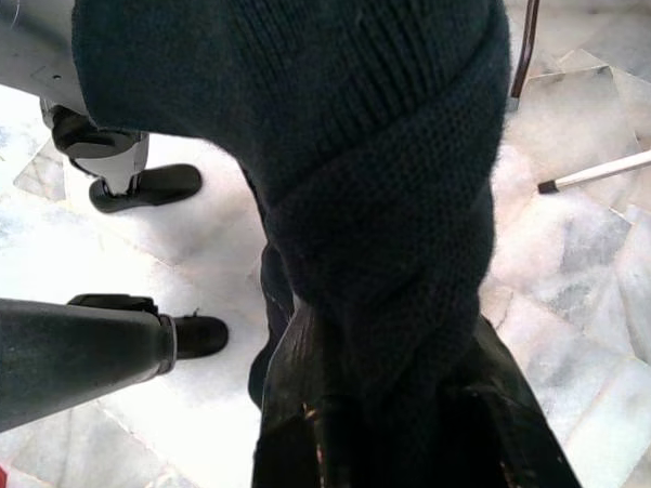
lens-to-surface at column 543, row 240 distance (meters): 0.821
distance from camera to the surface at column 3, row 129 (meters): 0.759
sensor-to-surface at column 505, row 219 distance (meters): 0.825
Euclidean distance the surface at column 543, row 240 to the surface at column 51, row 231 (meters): 0.878
